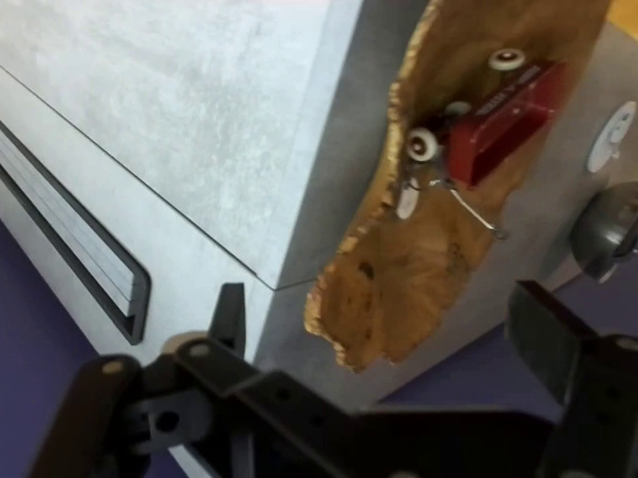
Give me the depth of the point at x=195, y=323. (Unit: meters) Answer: 0.375 meters
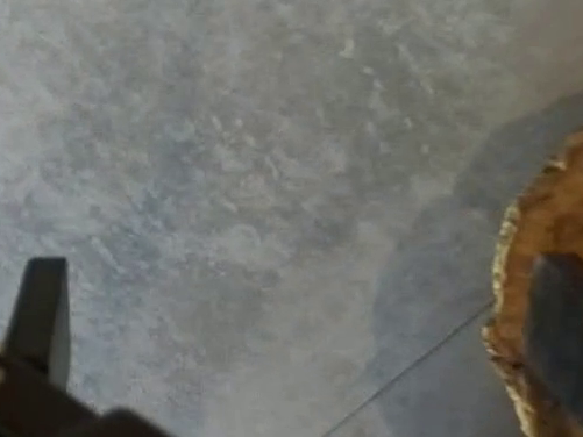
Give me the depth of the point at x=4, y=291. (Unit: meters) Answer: 0.256 meters
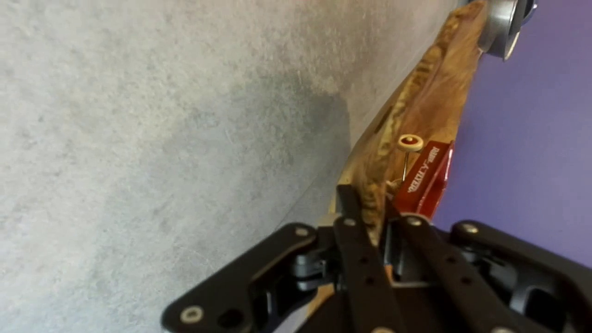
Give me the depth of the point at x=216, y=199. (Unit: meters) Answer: 0.212 meters
